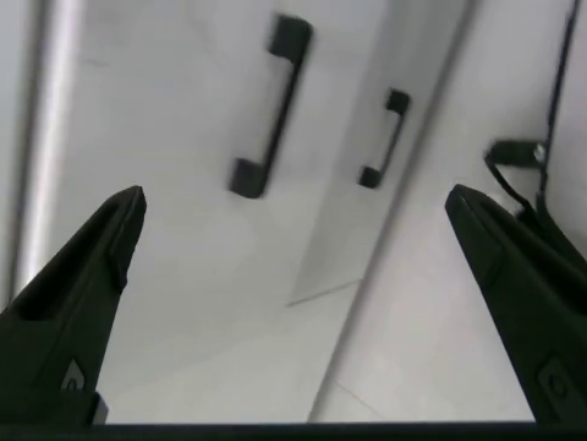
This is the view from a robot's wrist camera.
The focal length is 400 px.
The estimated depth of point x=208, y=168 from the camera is 24.4 cm.
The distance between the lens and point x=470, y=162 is 53.1 cm.
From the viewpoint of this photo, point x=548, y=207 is 37.1 cm away.
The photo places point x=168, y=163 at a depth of 22.3 cm.
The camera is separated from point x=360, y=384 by 62.9 cm.
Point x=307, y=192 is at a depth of 32.6 cm.
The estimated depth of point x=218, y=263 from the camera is 28.1 cm.
